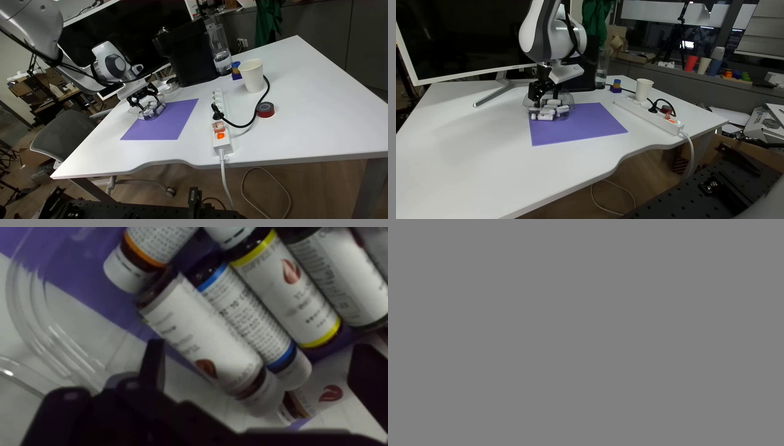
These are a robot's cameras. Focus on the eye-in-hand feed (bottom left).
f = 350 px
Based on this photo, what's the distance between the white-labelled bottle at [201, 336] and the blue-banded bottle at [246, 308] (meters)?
approx. 0.027 meters
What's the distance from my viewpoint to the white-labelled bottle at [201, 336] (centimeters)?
approx. 14.3 centimeters
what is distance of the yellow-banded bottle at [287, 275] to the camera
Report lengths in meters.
approx. 0.146 meters
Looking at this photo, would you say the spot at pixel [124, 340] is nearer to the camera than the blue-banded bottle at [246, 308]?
no
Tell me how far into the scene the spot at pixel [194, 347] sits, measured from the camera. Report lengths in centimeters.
approx. 14.6 centimeters
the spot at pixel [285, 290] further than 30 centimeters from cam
no
